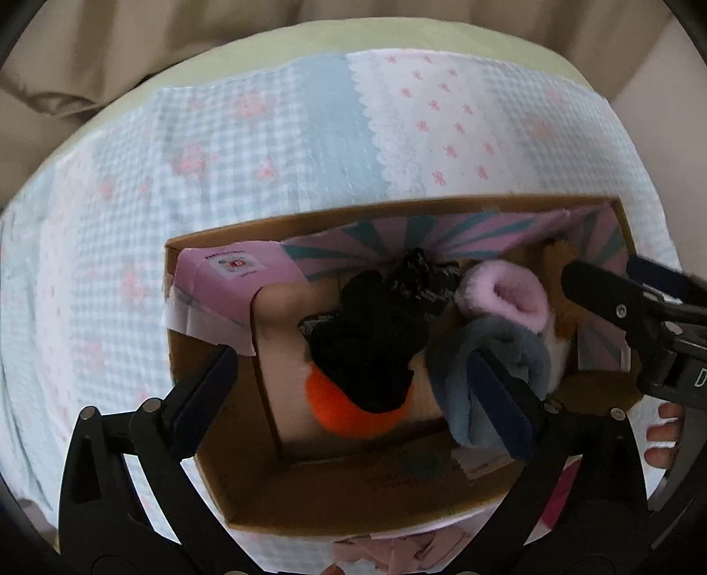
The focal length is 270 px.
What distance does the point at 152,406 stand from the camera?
0.200ft

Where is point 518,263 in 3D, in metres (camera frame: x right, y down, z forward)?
(0.150, -0.007, 0.216)

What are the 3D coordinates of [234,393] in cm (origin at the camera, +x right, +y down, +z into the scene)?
(-7.9, 8.0, 15.4)

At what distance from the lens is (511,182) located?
238 mm

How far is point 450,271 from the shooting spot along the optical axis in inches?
7.16

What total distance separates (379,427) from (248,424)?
91 millimetres

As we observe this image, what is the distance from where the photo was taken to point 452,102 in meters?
0.255

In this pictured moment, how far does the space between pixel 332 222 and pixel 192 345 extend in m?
0.101

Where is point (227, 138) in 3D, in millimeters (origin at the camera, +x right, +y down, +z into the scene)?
(-134, -141, 242)

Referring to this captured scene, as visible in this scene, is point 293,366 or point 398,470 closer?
point 398,470

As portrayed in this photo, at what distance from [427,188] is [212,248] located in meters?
0.187

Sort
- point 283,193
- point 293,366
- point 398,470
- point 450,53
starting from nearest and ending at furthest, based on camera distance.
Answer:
1. point 398,470
2. point 293,366
3. point 283,193
4. point 450,53

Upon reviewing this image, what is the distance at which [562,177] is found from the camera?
0.792ft

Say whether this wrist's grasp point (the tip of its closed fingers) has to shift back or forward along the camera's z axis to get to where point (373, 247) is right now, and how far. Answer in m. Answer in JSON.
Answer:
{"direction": "forward", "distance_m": 0.038}

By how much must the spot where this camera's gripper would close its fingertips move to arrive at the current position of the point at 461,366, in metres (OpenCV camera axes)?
(0.064, 0.022, 0.016)

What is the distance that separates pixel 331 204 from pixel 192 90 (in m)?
0.266

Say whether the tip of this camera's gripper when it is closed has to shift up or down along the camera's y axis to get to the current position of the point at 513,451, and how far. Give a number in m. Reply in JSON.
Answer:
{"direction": "down", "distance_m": 0.023}

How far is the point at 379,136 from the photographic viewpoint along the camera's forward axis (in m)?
0.245

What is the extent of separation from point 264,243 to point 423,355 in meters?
0.148

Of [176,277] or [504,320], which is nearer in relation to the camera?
[176,277]

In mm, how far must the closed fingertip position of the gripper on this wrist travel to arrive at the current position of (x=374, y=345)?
16

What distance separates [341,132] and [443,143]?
0.104m

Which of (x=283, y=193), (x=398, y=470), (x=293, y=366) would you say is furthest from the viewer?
(x=283, y=193)

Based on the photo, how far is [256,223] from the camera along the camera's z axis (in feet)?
0.403

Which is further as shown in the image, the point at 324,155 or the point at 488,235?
the point at 324,155

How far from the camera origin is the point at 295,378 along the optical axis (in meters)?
0.200

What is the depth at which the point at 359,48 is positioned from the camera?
0.273 metres
